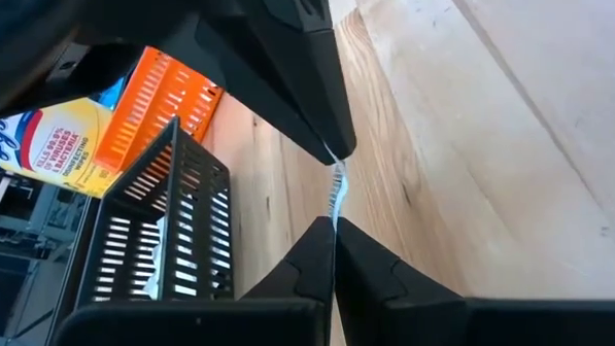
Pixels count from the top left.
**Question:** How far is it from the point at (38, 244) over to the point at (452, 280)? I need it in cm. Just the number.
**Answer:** 405.2

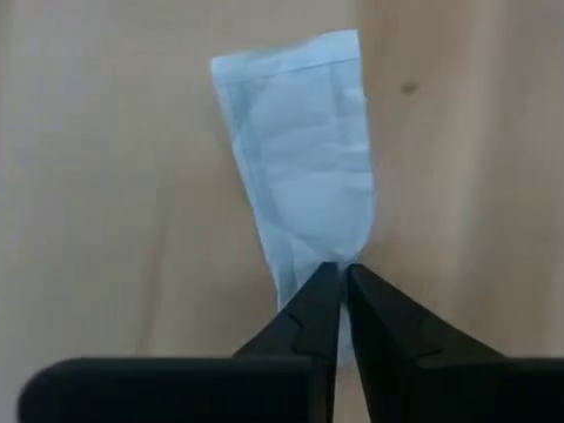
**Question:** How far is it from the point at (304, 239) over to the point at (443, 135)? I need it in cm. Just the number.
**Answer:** 5.1

